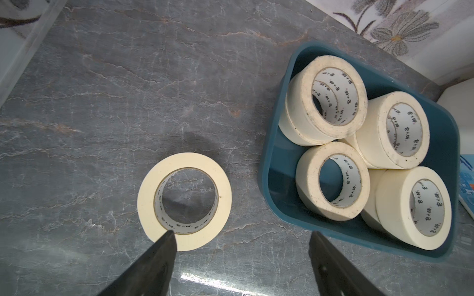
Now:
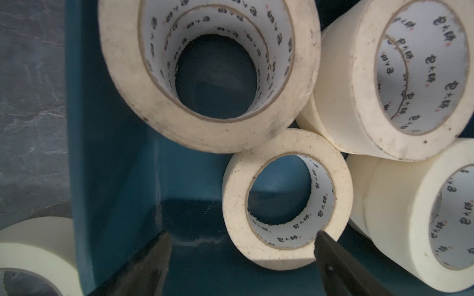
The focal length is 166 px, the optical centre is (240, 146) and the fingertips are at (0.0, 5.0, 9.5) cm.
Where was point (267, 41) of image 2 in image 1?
[339, 101]
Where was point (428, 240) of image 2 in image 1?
[409, 210]
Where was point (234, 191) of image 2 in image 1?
[314, 165]
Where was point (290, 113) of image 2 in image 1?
[354, 129]
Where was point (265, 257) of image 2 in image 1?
[324, 207]
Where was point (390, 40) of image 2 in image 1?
[388, 117]
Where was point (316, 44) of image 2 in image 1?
[365, 107]
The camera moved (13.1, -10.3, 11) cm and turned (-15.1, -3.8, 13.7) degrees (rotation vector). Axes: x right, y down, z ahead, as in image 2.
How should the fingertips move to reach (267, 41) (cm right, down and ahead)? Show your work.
Same point in image 1: (339, 101)
Lens distortion: small
Without the rotation = (339, 101) rotated by (15.1, 3.8, -13.7) degrees = (348, 16)
Parallax in x = 348 - 267 = 81 px
Pixels from centre = 348 - 240 = 108 px
Depth = (focal length * move right - pixels from centre * move ahead) / parallax = (166 * 13.1 - 108 * 11) / 81 = (2174.6 - 1188) / 81 = 986.6 / 81 = 12.2 cm
Right of the camera ≈ 1.9 cm
Down from the camera ≈ -7.3 cm
Offset = (right, down, depth) - fingertips = (1.9, -7.3, 12.2) - (0.0, 5.0, 9.5) = (1.9, -12.3, 2.7) cm
Is that point where the fingertips would close? no
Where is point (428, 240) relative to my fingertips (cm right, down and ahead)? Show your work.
Same point in image 1: (409, 210)
Lens distortion: small
Without the rotation = (409, 210) rotated by (15.1, 3.8, -13.7) degrees = (432, 123)
Parallax in y = 123 - 240 = -117 px
Pixels from centre = 123 - 146 = -23 px
Depth = (focal length * move down - pixels from centre * move ahead) / parallax = (166 * (-10.3) - (-23) * 11) / (-117) = (-1709.8 - (-253)) / (-117) = -1456.8 / (-117) = 12.5 cm
Right of the camera ≈ 14.2 cm
Down from the camera ≈ 6.7 cm
Offset = (right, down, depth) - fingertips = (14.2, 6.7, 12.5) - (0.0, 5.0, 9.5) = (14.2, 1.7, 3.0) cm
Is that point where the fingertips would close? no
